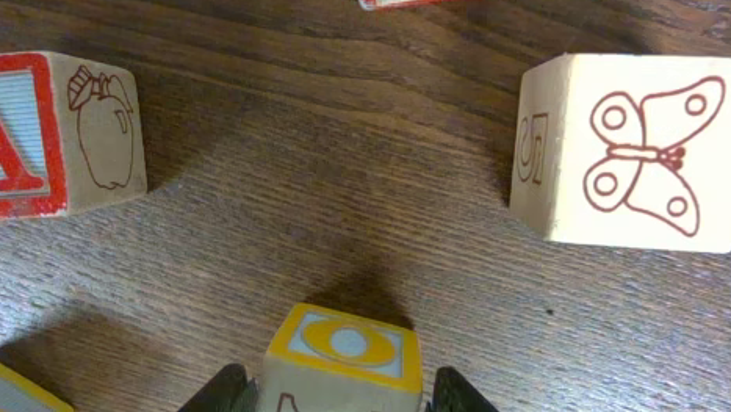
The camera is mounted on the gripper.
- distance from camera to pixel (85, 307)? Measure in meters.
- Approximately 0.127 m
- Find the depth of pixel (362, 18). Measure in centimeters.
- Approximately 11.4 cm
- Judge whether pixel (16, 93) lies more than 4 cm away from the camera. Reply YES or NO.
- YES
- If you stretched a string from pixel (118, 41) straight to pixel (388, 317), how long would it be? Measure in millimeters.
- Approximately 92 mm
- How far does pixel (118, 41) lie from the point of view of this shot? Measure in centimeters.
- Approximately 11.7 cm
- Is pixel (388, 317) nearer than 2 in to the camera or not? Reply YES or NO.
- NO
